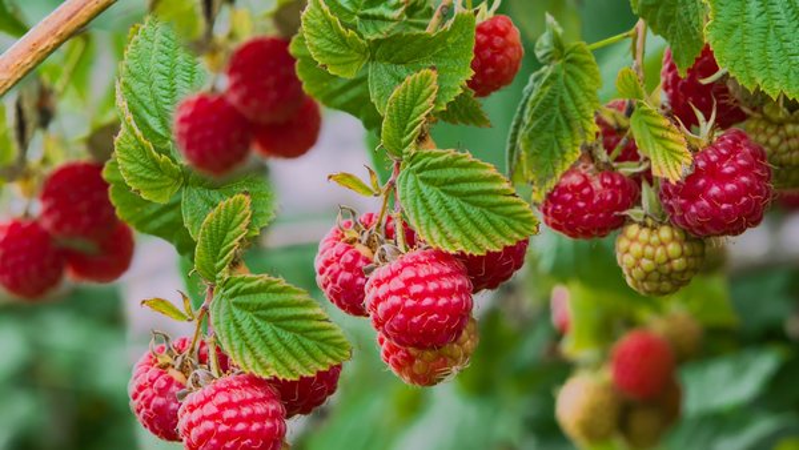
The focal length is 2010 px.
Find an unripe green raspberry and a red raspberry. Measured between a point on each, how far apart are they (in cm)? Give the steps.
Unripe green raspberry: at (658, 257), depth: about 39.0 cm
Red raspberry: at (722, 188), depth: about 37.8 cm
Offset in the image plane: about 1.7 cm
Depth offset = 39.0 - 37.8 = 1.2 cm
Total distance = sqrt(offset in the image plane^2 + depth offset^2) = sqrt(1.7^2 + 1.2^2) = 2.1 cm
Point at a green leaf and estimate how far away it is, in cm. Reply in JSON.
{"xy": [557, 117], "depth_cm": 39.1}
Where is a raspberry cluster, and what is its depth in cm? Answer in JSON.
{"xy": [249, 112], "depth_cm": 48.3}
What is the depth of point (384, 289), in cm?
35.4
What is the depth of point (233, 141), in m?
0.485
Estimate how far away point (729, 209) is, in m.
0.378
